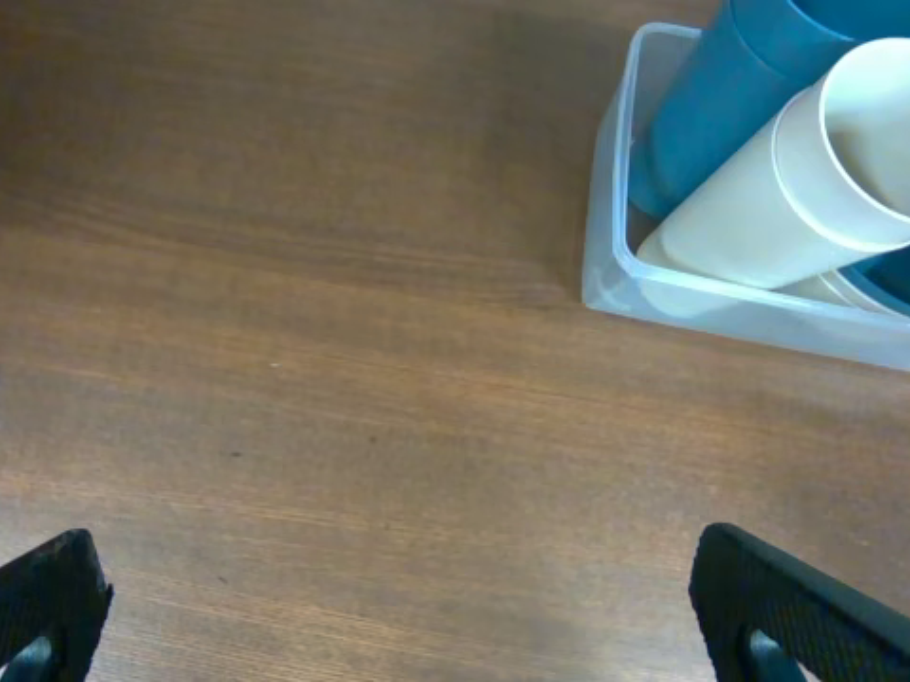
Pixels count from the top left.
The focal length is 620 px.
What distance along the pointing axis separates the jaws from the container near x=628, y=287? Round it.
around 30 cm
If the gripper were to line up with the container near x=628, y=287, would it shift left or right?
right
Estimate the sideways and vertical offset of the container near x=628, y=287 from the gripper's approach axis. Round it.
right by 14 cm and down by 7 cm
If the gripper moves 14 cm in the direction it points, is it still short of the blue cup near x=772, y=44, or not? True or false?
true
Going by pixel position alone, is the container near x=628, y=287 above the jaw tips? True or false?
true
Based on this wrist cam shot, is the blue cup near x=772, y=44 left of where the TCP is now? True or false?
false
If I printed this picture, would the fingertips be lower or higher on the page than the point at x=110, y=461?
lower
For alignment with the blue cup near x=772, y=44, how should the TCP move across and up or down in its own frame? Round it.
right by 18 cm and up by 7 cm
